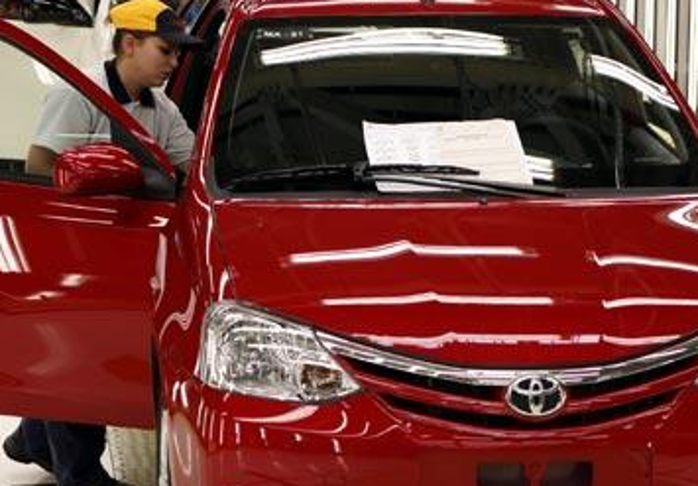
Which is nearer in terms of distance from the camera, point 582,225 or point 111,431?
point 582,225

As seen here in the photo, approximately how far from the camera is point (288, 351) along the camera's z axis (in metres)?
5.16

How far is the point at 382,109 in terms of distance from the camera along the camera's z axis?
240 inches

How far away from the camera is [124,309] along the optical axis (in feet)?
20.1

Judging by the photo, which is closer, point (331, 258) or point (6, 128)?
point (331, 258)

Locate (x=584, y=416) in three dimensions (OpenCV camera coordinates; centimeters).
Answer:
(52, 38, 510)

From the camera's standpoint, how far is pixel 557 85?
247 inches

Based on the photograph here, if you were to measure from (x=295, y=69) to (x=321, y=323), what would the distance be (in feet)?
3.99

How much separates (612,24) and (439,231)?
44.6 inches

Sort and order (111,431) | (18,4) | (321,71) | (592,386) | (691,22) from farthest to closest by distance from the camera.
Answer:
1. (691,22)
2. (18,4)
3. (111,431)
4. (321,71)
5. (592,386)

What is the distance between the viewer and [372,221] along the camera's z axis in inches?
221

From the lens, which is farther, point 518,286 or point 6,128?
point 6,128

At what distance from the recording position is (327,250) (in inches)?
215

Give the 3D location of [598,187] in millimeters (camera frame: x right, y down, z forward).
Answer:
(636, -140, 5921)

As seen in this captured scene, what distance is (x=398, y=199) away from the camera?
5746 mm

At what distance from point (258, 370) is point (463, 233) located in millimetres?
673

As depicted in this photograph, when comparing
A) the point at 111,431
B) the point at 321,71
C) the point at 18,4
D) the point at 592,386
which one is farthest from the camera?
the point at 18,4

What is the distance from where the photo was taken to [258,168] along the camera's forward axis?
5911 mm

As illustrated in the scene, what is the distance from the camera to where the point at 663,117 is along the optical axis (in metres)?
6.20

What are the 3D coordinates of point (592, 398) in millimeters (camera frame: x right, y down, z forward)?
(533, 339, 5097)

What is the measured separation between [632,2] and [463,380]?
37.5 feet

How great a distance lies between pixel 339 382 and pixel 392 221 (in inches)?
25.6

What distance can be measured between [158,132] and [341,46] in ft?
2.09
